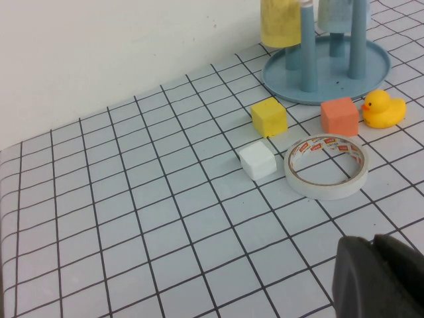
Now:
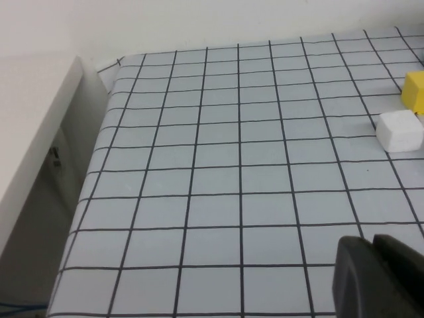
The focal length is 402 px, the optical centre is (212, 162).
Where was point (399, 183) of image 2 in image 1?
[268, 206]
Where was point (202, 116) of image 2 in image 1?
[95, 194]
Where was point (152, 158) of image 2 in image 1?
[60, 253]
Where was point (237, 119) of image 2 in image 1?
[127, 187]
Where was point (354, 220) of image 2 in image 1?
[243, 253]
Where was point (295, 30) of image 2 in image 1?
[153, 79]
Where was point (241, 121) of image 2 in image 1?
[131, 188]
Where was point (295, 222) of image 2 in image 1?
[199, 272]
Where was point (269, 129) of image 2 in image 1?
[158, 188]
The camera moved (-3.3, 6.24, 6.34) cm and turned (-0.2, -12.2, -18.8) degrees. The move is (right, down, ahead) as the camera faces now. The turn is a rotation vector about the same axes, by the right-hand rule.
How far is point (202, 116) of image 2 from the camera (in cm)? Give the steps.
Match in image 1: (95, 194)
Lens distortion: small
Without the rotation = (95, 194) rotated by (0.2, 12.2, 18.8) degrees = (179, 167)
Shift in y = 167 - 116 = 51 px
Pixels from centre = 167 - 162 = 5 px
Depth = (focal length · move down - pixels from centre · move ahead) / shift = (402 · 6.24 - 5 · 6.34) / 51 = (2508.48 - 31.7) / 51 = 2476.78 / 51 = 48.6 cm
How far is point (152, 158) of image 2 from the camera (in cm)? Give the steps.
Match in image 1: (60, 253)
Lens distortion: small
Without the rotation = (60, 253) rotated by (0.2, 12.2, 18.8) degrees = (131, 209)
Shift in y = 209 - 158 = 51 px
Pixels from centre = 209 - 162 = 47 px
Depth = (focal length · move down - pixels from centre · move ahead) / shift = (402 · 6.24 - 47 · 6.34) / 51 = (2508.48 - 297.98) / 51 = 2210.5 / 51 = 43.3 cm
